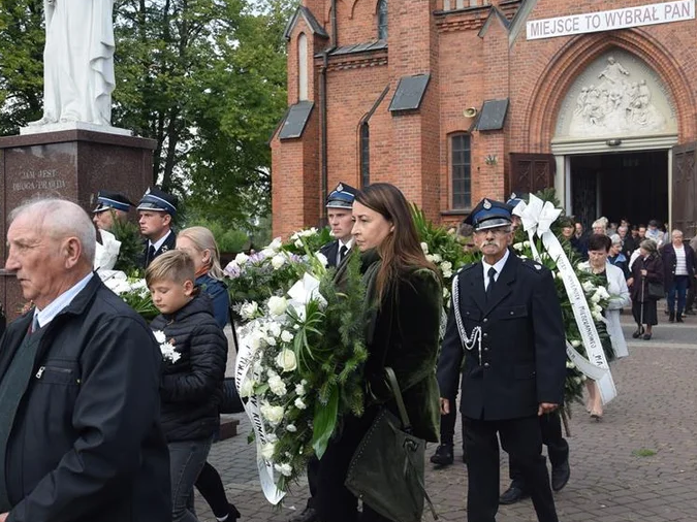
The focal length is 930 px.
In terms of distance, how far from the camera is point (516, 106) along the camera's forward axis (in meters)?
26.1

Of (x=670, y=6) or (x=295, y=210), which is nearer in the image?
(x=670, y=6)

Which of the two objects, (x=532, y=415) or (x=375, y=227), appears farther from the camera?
(x=532, y=415)

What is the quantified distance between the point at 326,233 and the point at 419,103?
19.4m

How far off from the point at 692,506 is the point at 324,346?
3.92m

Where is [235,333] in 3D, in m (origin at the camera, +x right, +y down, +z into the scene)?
(-0.67, 0.44, 5.52)

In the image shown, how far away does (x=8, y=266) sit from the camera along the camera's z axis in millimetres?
2844

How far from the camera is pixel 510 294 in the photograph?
572 cm

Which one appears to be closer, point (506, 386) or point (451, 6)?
point (506, 386)

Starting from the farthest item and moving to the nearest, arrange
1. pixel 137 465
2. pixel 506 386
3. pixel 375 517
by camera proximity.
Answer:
pixel 506 386, pixel 375 517, pixel 137 465

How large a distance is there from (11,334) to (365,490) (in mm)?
1758

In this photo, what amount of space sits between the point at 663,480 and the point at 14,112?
31.5 meters

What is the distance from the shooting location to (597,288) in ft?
26.8

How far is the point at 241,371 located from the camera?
176 inches

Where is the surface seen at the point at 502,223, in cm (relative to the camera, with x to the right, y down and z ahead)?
(93, -23, 573)

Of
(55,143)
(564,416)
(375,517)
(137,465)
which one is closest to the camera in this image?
(137,465)

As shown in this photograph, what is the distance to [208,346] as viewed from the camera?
4.82m

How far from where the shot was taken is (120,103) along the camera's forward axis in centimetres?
3392

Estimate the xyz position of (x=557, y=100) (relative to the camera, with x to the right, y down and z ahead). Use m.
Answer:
(5.63, -4.35, 25.89)

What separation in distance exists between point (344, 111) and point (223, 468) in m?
22.7

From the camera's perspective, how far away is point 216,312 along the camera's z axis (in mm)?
5715

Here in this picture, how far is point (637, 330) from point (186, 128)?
2364cm

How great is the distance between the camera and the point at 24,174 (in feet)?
30.3
